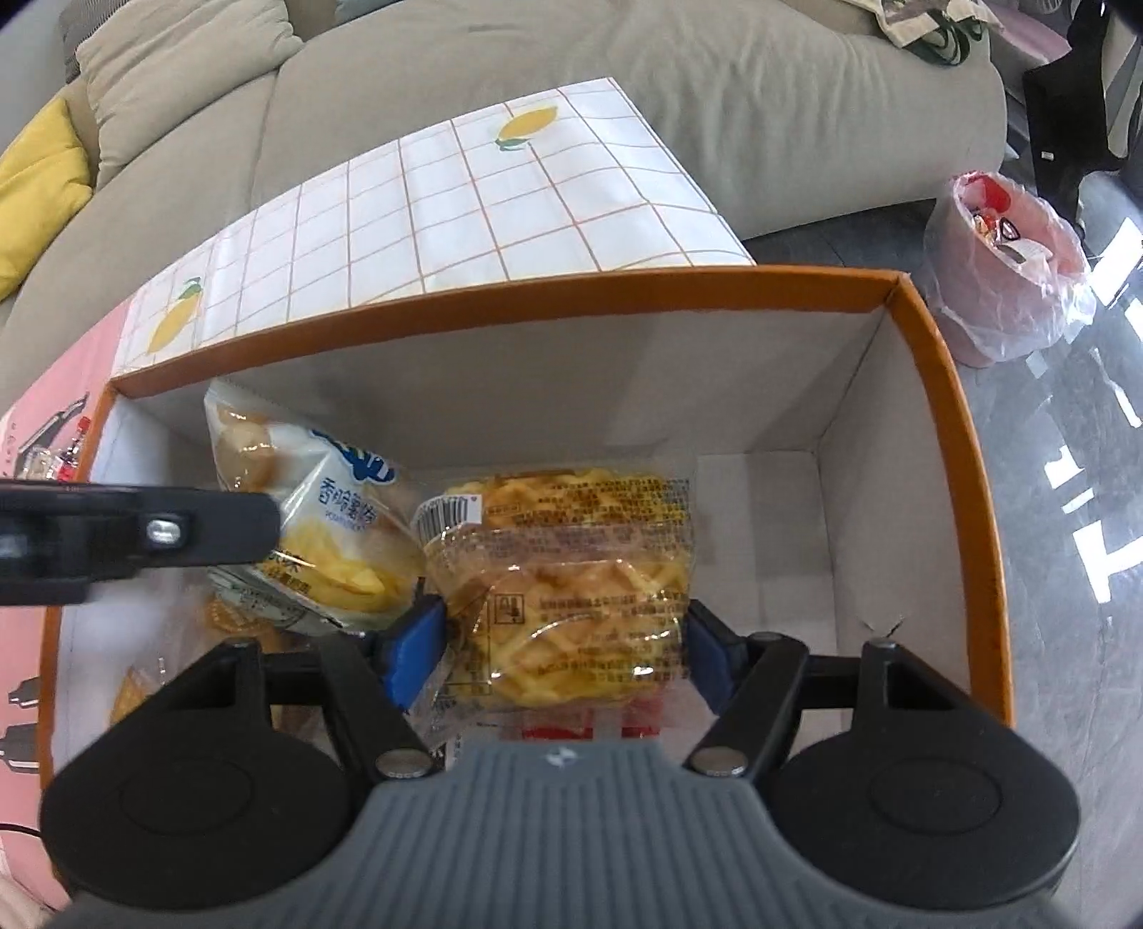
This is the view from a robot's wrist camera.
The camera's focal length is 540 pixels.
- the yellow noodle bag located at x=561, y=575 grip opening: 6.1 cm
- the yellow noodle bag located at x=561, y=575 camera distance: 12.6 cm
